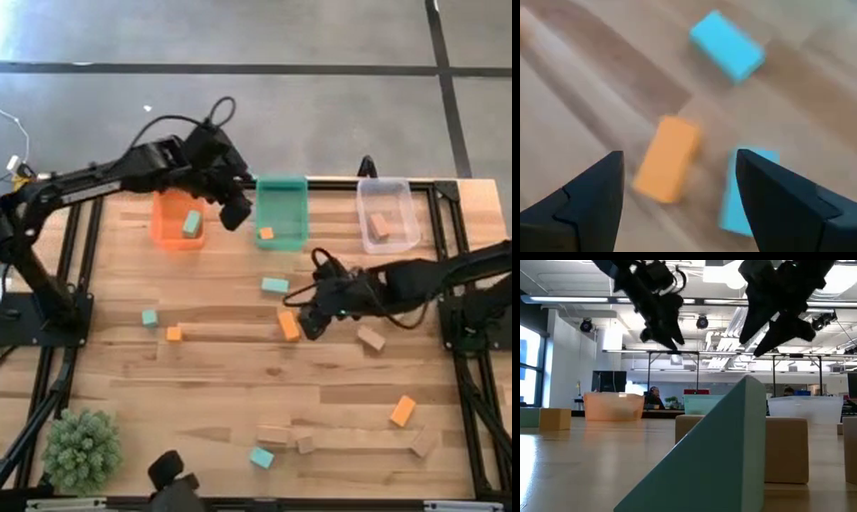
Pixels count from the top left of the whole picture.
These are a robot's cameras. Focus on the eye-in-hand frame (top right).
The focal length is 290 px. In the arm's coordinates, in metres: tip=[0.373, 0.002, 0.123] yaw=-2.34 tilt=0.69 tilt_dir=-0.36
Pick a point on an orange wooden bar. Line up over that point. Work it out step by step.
Orange wooden bar: at (666, 159)
Where the gripper would land: (721, 177)
Gap right in the picture ≈ -0.037 m
Gap up in the picture ≈ 0.013 m
Picture right, in the arm's axes = (cos(yaw), sin(yaw)) = (cos(-2.34), sin(-2.34)) = (-0.696, -0.718)
Picture up, in the arm's axes = (-sin(yaw), cos(yaw)) = (0.718, -0.696)
Move = gap right · picture right + gap up · picture up = -0.037 · (-0.696, -0.718) + 0.013 · (0.718, -0.696) = (0.035, 0.018) m
Goal = tip + move = (0.373, 0.002) + (0.035, 0.018) = (0.408, 0.020) m
Length of the move = √(0.035² + 0.018²) = 0.039 m
Lined up before moving (within 0.02 m)? 0.039 ≥ 0.02, so no
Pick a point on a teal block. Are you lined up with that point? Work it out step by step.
Teal block: at (726, 44)
Where the gripper would land: (721, 177)
Gap right in the picture ≈ 0.012 m
Gap up in the picture ≈ 0.107 m
Picture right, in the arm's axes = (cos(yaw), sin(yaw)) = (cos(-2.34), sin(-2.34)) = (-0.696, -0.718)
Picture up, in the arm's axes = (-sin(yaw), cos(yaw)) = (0.718, -0.696)
Move = gap right · picture right + gap up · picture up = 0.012 · (-0.696, -0.718) + 0.107 · (0.718, -0.696) = (0.068, -0.083) m
Goal = tip + move = (0.373, 0.002) + (0.068, -0.083) = (0.441, -0.081) m
Length of the move = √(0.068² + (-0.083)²) = 0.107 m
Lined up (within 0.02 m)? 0.107 ≥ 0.02, so no
